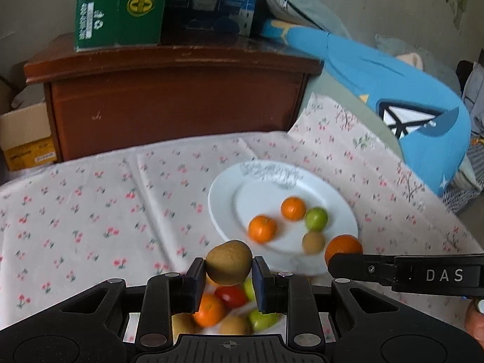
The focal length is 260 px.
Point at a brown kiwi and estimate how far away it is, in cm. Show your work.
Pixel: (229, 261)
Endpoints: (226, 242), (232, 285)
Size in the image = √((232 − 226)² + (285 − 242)²) = 43 px
True size ≈ 2.6 cm
Distance from the camera = focal length × true size ÷ size in the image = 260 × 2.6 ÷ 43 = 15.7 cm
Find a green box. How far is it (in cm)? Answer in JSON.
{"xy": [118, 2], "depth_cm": 23.0}
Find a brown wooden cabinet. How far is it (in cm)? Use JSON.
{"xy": [174, 105], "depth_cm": 38.2}
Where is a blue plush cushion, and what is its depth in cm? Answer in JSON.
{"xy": [407, 98], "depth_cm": 31.1}
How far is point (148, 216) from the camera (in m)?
0.307
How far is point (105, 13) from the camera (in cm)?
23.3
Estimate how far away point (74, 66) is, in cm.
25.5
